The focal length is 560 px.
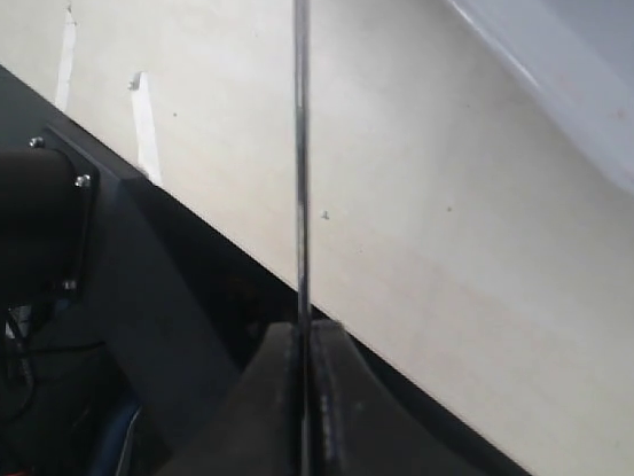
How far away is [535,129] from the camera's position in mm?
171

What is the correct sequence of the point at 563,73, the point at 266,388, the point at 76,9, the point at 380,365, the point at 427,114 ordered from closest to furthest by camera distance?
the point at 266,388 < the point at 563,73 < the point at 427,114 < the point at 380,365 < the point at 76,9

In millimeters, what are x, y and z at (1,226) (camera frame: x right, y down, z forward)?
(-180, -7, 320)

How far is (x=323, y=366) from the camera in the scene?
3.77 inches

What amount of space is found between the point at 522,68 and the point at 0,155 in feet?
0.990

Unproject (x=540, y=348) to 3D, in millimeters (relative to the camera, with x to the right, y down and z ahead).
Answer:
(67, 33, 175)

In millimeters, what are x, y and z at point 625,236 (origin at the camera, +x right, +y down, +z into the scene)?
(83, 0, 157)

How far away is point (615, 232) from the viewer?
158 millimetres

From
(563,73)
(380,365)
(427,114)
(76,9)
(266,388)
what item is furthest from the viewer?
(76,9)

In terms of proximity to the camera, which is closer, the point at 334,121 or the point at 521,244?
the point at 521,244

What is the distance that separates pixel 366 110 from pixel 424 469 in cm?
16.6

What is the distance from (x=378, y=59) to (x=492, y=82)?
0.155 feet

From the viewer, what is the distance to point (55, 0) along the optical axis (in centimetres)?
40.8

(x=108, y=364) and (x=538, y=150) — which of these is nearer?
(x=538, y=150)

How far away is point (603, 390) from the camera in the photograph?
0.537 ft

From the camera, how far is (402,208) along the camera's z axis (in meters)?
0.206

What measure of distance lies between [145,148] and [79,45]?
115mm

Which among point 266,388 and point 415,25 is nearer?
point 266,388

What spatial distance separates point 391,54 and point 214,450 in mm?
167

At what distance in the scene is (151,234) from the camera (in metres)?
0.328

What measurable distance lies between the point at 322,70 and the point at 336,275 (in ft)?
0.276

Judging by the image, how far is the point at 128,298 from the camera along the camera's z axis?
35.4cm

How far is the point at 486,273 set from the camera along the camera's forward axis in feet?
0.608
